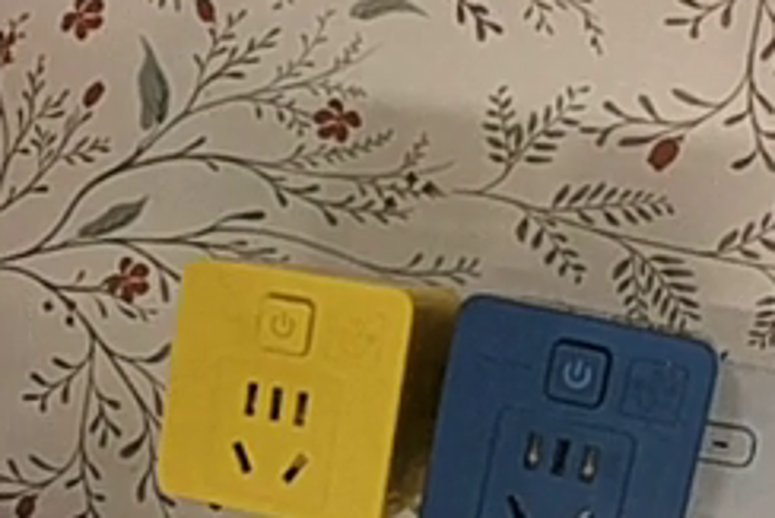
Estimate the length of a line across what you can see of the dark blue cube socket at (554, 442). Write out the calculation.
Physical span ≈ 5.8 cm
Endpoints: (438, 417), (692, 472)
Apparent span = √((692 - 438)² + (472 - 417)²) = 260 px
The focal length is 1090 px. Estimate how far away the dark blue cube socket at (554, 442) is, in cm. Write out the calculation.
Depth = focal length × physical span / apparent span = 1090 × 5.8 / 260 = 24.3 cm
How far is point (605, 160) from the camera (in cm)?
31.7
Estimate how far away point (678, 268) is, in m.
0.315
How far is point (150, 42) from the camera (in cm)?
34.2
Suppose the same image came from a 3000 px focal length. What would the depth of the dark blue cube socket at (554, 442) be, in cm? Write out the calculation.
Depth = focal length × physical span / apparent span = 3000 × 5.8 / 260 = 66.9 cm
